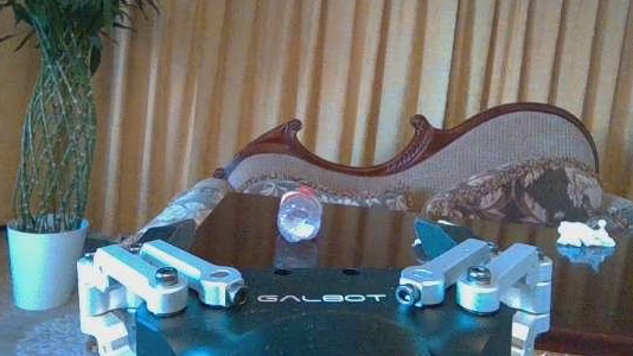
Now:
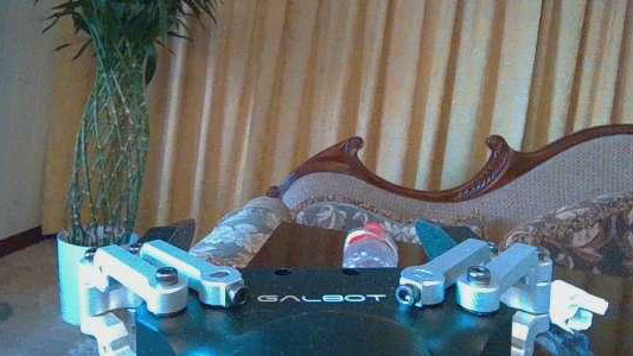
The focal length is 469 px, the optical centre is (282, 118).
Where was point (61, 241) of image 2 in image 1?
[11, 230]
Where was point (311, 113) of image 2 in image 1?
[253, 98]
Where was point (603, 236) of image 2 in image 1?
[505, 198]
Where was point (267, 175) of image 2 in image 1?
[212, 157]
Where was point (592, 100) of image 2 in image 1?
[501, 82]
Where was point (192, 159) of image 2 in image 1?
[139, 146]
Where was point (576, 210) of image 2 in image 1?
[484, 177]
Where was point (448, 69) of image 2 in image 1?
[378, 55]
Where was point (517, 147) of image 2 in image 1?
[439, 125]
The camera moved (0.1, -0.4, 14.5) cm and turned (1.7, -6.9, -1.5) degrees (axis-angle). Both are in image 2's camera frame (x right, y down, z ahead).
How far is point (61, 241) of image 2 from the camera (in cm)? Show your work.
In image 1: (11, 230)
Lens distortion: small
With the camera's turn undone = (11, 230) rotated by (-1.7, 6.9, 1.5) degrees = (77, 232)
Parallax in x = 77 - 61 = 16 px
Pixels from centre = 77 - 282 = -205 px
Depth = (focal length * move right - pixels from centre * move ahead) / parallax = (469 * 0.1 - (-205) * 14.5) / 16 = (46.9 - (-2972.5)) / 16 = 3019.4 / 16 = 188.7 cm
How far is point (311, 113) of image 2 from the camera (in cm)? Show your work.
In image 1: (253, 98)
Lens distortion: small
With the camera's turn undone = (253, 98) rotated by (-1.7, 6.9, 1.5) degrees = (310, 112)
Parallax in x = 310 - 311 = -1 px, too small to triangulate
Depth by eye: about 254.3 cm
